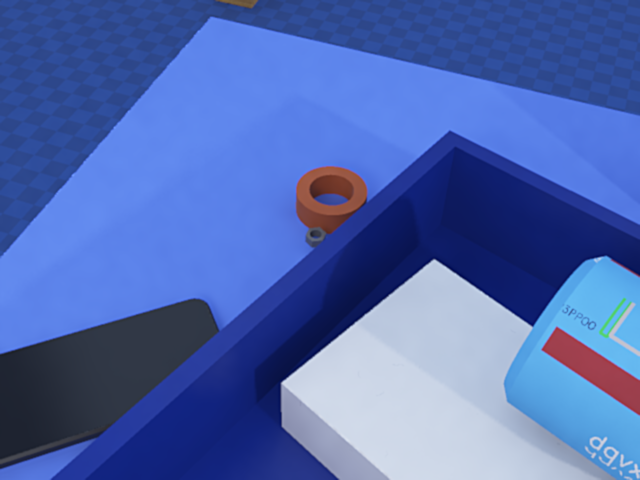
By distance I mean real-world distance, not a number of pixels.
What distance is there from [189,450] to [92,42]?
183.9 cm

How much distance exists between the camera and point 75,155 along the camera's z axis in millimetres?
1794

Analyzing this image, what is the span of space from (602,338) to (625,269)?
0.047 metres

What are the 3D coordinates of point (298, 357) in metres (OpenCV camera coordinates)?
(-0.013, 0.071, 0.496)

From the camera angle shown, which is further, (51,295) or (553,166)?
(553,166)

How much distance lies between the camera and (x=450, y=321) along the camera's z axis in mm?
467

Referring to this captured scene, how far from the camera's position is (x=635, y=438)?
0.349 metres

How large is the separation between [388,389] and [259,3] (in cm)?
195.9

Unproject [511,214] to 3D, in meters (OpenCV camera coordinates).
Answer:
(0.125, -0.017, 0.534)

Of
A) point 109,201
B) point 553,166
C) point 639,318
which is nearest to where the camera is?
point 639,318

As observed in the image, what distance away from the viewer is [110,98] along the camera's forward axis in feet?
6.352

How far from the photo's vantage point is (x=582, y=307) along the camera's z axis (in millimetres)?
363

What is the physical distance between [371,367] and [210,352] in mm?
89

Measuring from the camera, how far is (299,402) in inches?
17.02

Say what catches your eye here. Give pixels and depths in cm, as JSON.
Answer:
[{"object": "nut", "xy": [315, 233], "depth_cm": 57.5}]

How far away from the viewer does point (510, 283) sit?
54.8cm

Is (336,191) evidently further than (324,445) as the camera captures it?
Yes

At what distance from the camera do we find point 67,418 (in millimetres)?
464
